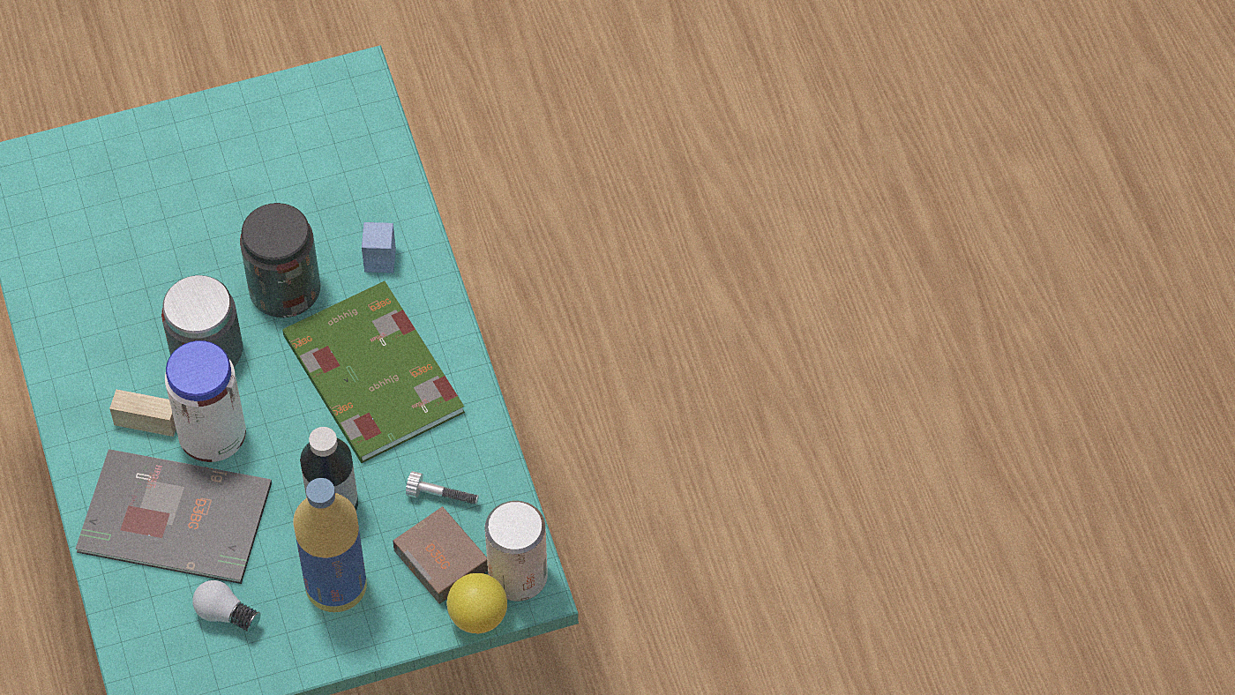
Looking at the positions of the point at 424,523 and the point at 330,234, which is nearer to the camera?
the point at 424,523

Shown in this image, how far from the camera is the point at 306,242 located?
12.130ft

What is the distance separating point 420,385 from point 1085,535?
109.9cm

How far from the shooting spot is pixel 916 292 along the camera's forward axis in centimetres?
457.5

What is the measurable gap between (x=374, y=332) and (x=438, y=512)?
0.846ft

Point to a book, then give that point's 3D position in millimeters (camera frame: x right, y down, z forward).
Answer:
(174, 516), at (-500, 191, 3643)

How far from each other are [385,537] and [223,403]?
0.779 ft

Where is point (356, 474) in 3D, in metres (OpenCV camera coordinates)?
(-0.297, 0.145, 3.681)

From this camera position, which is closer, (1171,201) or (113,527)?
(113,527)

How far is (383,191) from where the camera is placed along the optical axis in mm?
3882

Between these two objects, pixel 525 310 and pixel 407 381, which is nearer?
pixel 407 381

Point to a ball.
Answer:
(476,603)

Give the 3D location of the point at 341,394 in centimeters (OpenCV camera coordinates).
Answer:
(-31.7, 5.4, 371.9)

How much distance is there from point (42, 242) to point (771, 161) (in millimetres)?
1249

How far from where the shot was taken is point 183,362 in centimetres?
358.2

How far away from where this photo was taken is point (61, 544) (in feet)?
14.33

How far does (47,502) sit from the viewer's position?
4.40 m

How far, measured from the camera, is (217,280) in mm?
3692

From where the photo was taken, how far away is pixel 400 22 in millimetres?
4822
